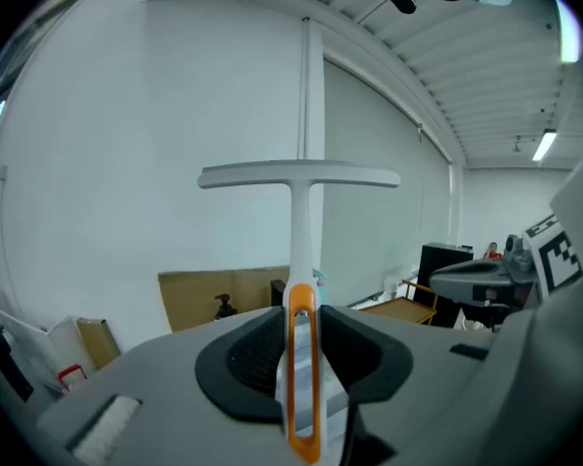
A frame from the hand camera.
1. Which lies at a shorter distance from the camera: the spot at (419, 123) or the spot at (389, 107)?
the spot at (389, 107)
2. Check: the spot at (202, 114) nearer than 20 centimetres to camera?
nope
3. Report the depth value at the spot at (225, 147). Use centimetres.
about 52.0 centimetres
